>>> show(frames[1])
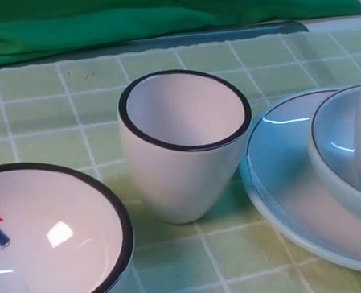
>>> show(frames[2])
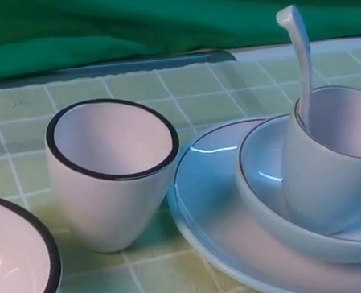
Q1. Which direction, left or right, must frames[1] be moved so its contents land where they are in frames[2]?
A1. left

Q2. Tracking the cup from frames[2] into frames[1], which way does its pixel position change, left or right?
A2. right

